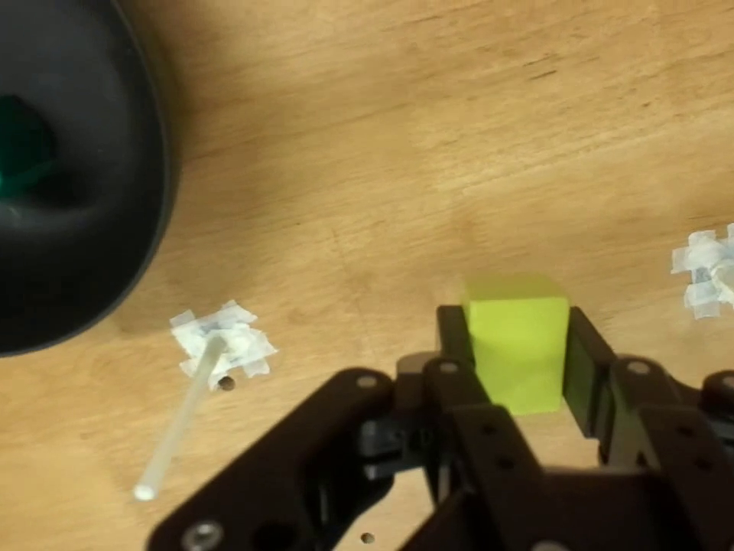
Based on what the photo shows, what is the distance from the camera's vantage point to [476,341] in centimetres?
15.2

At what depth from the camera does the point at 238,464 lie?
0.096 m

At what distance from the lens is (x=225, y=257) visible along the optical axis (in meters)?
0.275

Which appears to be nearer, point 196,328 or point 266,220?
point 266,220

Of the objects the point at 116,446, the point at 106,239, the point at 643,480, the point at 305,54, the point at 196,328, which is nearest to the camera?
the point at 643,480

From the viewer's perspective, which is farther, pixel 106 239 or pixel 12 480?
pixel 12 480

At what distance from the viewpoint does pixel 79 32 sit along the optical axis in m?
0.235

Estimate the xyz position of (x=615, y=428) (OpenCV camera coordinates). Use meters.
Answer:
(0.054, 0.033, 0.119)

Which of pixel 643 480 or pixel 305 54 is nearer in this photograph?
pixel 643 480

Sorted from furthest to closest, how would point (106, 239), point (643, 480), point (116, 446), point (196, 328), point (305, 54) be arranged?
point (116, 446), point (196, 328), point (106, 239), point (305, 54), point (643, 480)

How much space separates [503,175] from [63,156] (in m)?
0.195

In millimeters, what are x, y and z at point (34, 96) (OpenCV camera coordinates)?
(-139, -75, 246)

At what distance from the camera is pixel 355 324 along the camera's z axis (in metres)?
0.288

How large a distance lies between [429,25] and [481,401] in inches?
6.90

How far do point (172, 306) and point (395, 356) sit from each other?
115 mm

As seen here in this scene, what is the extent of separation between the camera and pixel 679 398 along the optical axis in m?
0.112

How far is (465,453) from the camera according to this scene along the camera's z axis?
0.090 meters

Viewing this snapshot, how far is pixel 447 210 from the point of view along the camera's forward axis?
0.262 m

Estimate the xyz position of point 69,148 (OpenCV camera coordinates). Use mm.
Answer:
(-129, -55, 253)

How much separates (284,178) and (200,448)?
16.5 centimetres

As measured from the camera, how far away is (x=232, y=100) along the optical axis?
0.246 m

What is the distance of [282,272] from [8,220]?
0.123 meters

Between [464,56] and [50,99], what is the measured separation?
17.5 centimetres
